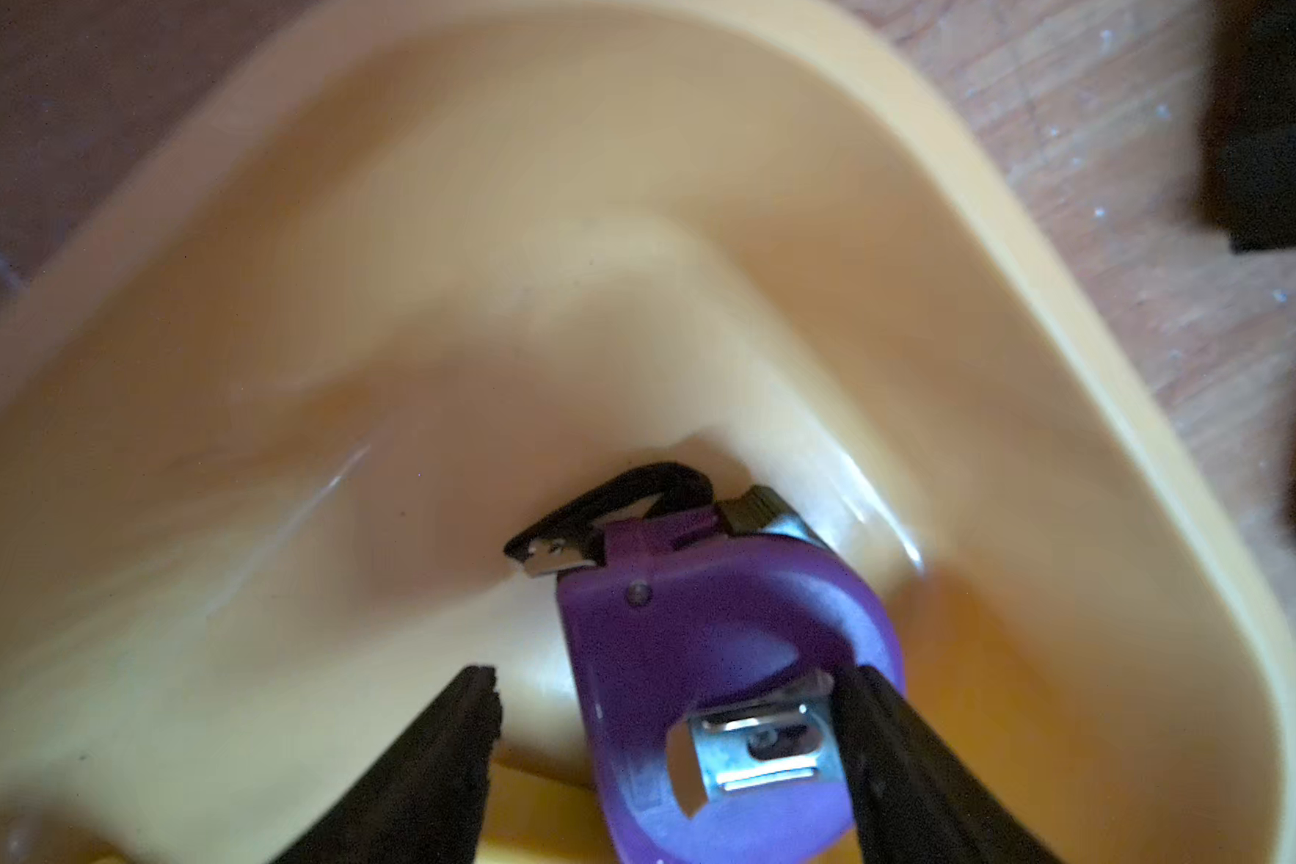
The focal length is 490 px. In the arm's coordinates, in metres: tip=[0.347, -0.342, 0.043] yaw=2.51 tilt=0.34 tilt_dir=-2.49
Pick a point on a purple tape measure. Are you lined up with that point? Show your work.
Purple tape measure: at (710, 631)
Going straight down, the gripper lands at: (657, 691)
Gap right in the picture ≈ 0.009 m
Gap up in the picture ≈ 0.015 m
Picture right, in the arm's axes = (cos(yaw), sin(yaw)) = (cos(2.51), sin(2.51)) = (-0.807, 0.590)
Picture up, in the arm's axes = (-sin(yaw), cos(yaw)) = (-0.590, -0.807)
Move = gap right × picture right + gap up × picture up = 0.009 × (-0.807, 0.590) + 0.015 × (-0.590, -0.807) = (-0.016, -0.007) m
Target = tip + move = (0.347, -0.342) + (-0.016, -0.007) = (0.331, -0.349) m
Length of the move = √((-0.016)² + (-0.007)²) = 0.017 m
Lined up (within 0.02 m)? 0.017 < 0.02, so yes
